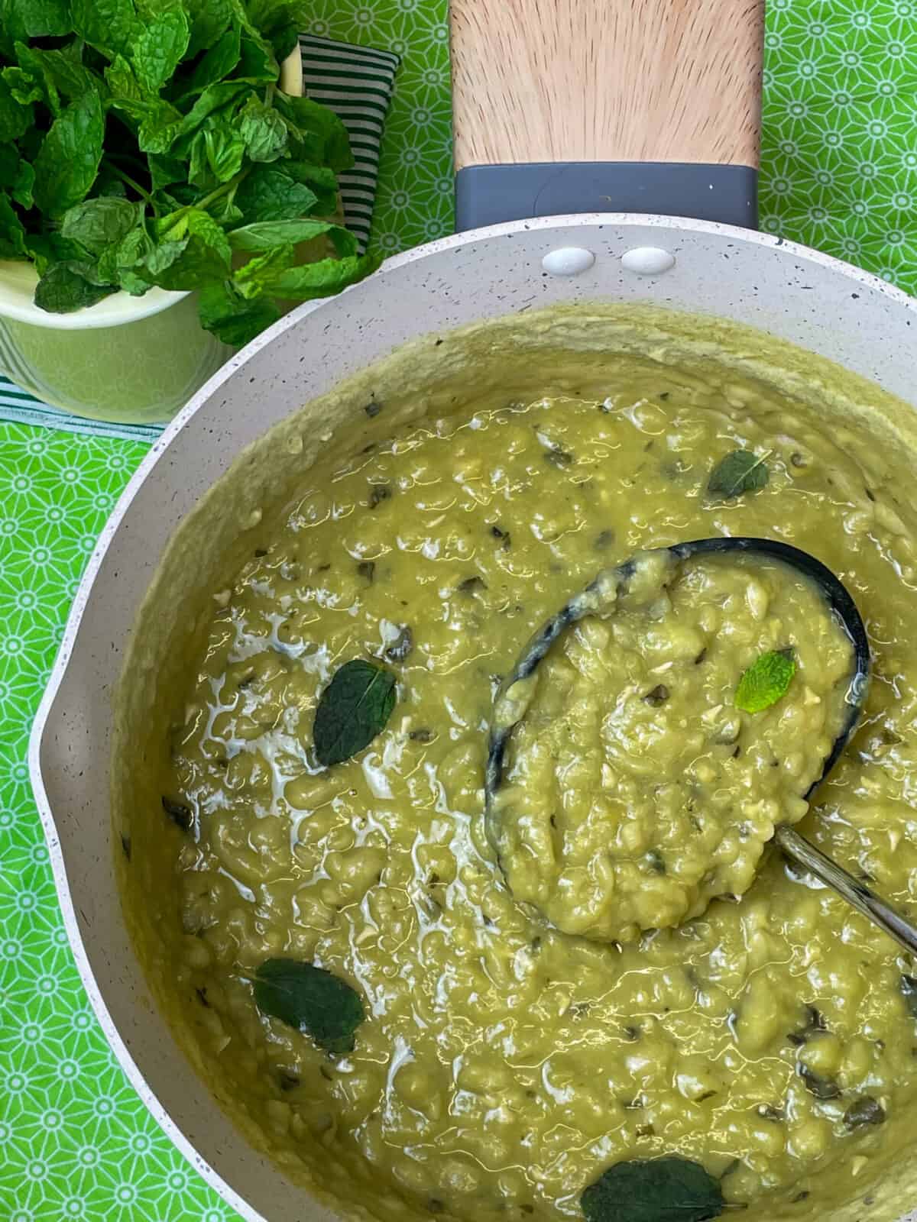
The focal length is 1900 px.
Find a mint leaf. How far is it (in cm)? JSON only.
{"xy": [70, 156], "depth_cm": 32.9}
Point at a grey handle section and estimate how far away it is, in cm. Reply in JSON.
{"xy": [604, 191], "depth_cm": 34.4}
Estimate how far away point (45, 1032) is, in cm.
38.8
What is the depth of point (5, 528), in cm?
40.1
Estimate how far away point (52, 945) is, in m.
0.390
